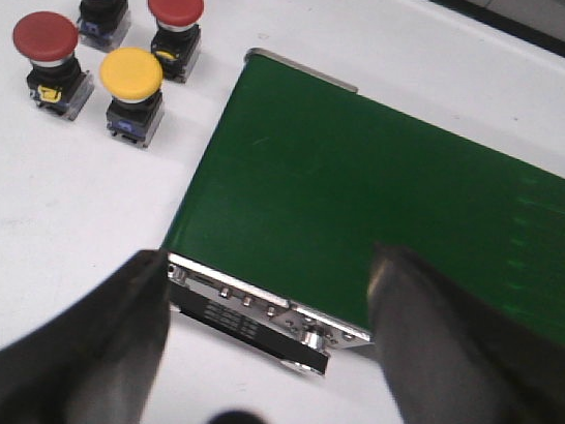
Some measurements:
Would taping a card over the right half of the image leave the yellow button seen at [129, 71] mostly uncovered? yes
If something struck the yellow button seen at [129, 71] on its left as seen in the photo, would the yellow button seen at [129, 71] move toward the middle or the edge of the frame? the middle
